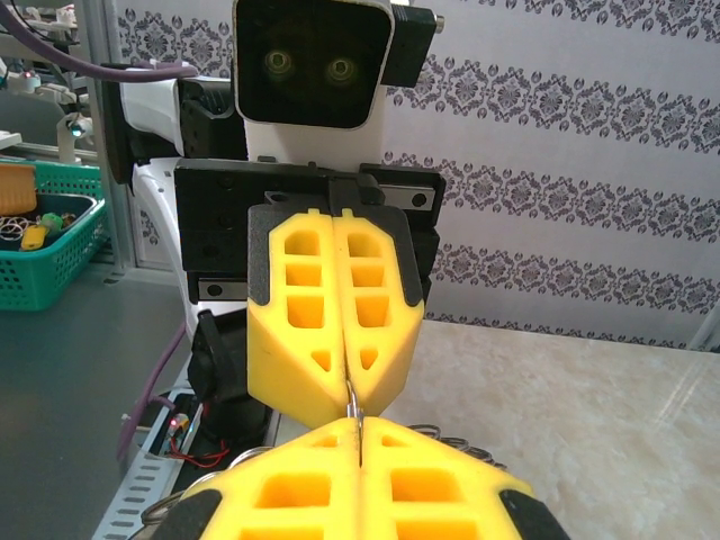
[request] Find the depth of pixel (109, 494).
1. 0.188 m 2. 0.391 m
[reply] 2.
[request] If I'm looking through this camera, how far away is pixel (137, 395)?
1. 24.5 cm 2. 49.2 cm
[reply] 2.
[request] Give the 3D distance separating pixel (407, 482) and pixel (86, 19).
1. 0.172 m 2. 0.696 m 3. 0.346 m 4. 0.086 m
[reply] 2.
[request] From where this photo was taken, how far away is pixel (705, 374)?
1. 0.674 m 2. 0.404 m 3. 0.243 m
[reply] 1.
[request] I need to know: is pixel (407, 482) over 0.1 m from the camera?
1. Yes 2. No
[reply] 2.
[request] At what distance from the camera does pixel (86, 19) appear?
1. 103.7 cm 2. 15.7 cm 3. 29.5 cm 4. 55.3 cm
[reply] 4.
